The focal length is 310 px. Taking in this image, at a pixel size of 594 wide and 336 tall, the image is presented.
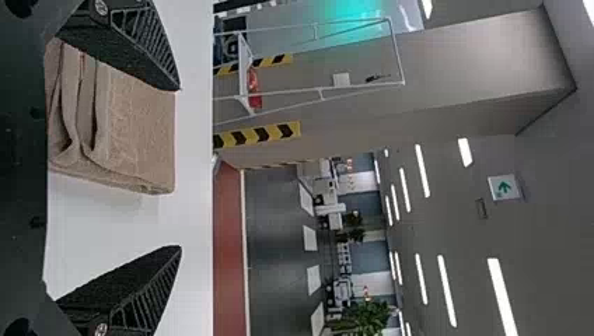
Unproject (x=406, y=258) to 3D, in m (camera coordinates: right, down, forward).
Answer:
(3.161, 2.750, 9.094)

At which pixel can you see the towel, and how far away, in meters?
(133, 133), 0.404 meters

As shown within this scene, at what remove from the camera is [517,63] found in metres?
2.130

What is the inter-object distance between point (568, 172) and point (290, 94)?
213.3 cm

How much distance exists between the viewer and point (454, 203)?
15.562 ft

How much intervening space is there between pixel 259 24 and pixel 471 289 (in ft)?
15.064

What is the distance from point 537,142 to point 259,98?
2.288 meters

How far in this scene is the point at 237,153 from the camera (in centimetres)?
265.0

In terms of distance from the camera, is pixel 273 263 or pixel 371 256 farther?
pixel 371 256

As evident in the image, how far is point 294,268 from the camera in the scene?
5.351 m

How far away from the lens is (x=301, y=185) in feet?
24.394

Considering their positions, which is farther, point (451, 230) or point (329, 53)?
point (451, 230)

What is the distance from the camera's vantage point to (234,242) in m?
2.975

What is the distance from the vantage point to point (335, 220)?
1035.1 centimetres

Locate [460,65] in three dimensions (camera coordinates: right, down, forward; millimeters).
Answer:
(1159, -744, 2208)

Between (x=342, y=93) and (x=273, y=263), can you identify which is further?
(x=273, y=263)

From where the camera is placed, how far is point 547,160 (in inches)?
94.58

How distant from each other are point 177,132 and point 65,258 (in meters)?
0.305
